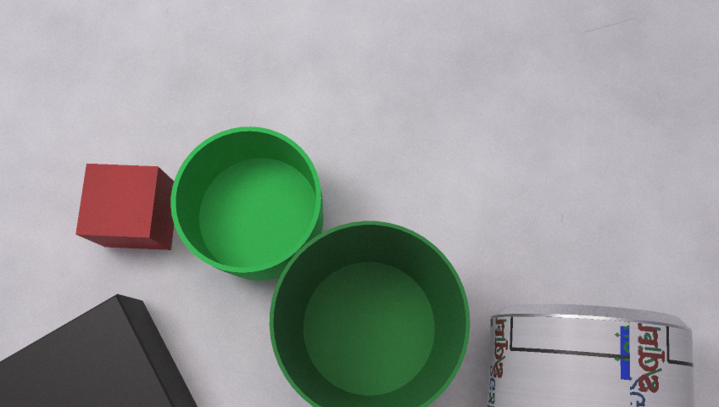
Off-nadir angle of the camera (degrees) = 14°
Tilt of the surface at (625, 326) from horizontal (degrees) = 1°
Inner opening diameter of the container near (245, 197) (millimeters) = 57 millimeters
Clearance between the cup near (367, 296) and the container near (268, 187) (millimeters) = 7 millimeters
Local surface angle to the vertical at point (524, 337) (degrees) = 39°
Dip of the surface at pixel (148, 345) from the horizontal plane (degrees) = 90°
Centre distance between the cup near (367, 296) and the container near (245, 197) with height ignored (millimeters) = 71 millimeters
